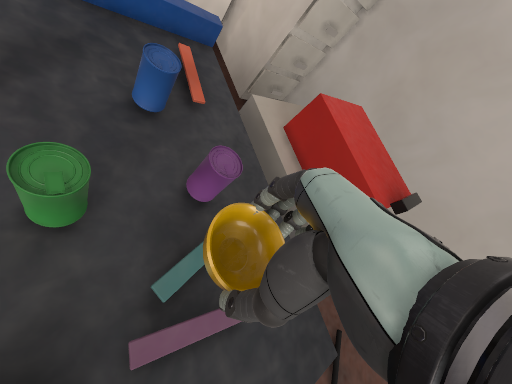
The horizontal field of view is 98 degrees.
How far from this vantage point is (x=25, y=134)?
0.318 meters

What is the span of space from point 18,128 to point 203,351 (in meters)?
0.421

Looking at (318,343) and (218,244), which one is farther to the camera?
(318,343)

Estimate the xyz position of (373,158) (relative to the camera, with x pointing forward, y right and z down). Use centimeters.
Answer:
(82.5, 43.6, -12.4)

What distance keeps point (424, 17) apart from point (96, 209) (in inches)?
81.13

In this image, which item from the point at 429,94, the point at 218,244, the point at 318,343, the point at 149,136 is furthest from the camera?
the point at 429,94

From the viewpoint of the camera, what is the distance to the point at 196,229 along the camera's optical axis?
16.16 inches

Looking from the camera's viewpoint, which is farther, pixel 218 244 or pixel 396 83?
pixel 396 83

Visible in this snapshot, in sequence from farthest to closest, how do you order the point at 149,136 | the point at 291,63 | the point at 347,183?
the point at 291,63 > the point at 149,136 > the point at 347,183

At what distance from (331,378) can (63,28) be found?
85.85 inches

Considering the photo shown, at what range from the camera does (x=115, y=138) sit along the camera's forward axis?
39.1cm

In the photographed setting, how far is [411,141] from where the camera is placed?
5.104ft

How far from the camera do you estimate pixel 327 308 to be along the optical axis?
1815mm

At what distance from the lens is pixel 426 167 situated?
1511 millimetres

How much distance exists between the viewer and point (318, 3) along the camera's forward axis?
4.775 feet

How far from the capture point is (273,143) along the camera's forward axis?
0.840 metres

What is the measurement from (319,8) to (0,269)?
1948mm

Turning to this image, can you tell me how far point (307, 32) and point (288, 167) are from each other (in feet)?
4.523

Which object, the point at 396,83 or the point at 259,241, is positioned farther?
the point at 396,83

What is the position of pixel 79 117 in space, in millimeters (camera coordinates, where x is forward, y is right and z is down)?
(370, -294, -124)

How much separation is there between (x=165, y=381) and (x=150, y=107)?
441mm

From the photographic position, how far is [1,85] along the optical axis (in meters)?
0.325

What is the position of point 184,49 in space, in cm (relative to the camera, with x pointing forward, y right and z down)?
(55.6, -17.9, -35.7)
